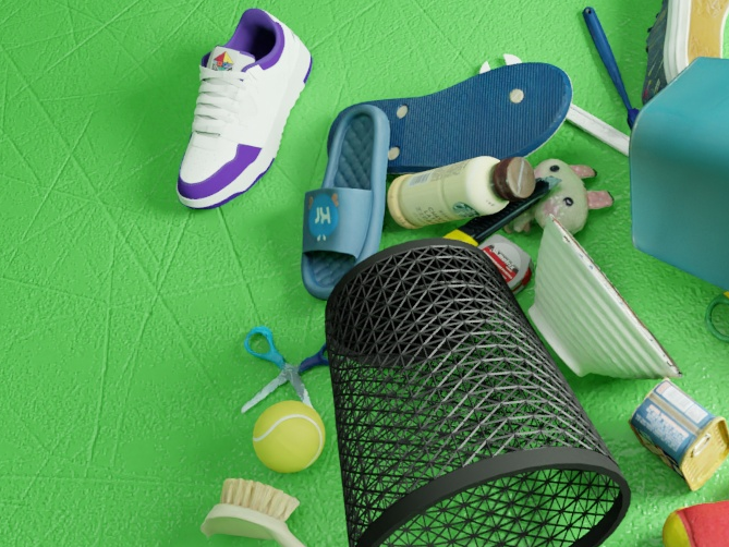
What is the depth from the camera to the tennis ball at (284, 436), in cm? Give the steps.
Edge pixels: (252, 436), (325, 436)
Actual span across the line of sight: about 6.7 cm
Span in the image = 325 - 252 = 73 px
Focal length: about 1000 px
Depth = focal length * actual span / span in the image = 1000 * 6.7 / 73 = 91.8 cm
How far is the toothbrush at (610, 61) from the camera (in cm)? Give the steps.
Edge pixels: (585, 7), (634, 123)
Actual span across the line of sight: about 13.5 cm
Span in the image = sqrt((634 - 585)^2 + (123 - 7)^2) = 126 px
Depth = focal length * actual span / span in the image = 1000 * 13.5 / 126 = 107.1 cm
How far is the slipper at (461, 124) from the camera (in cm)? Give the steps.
Edge pixels: (388, 144), (571, 95)
Actual span across the line of sight: about 20.1 cm
Span in the image = sqrt((571 - 388)^2 + (144 - 95)^2) = 189 px
Depth = focal length * actual span / span in the image = 1000 * 20.1 / 189 = 106.3 cm
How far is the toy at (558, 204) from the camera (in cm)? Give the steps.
Edge pixels: (507, 228), (613, 200)
Actual span across the line of sight: about 10.9 cm
Span in the image = sqrt((613 - 507)^2 + (228 - 200)^2) = 110 px
Depth = focal length * actual span / span in the image = 1000 * 10.9 / 110 = 99.1 cm
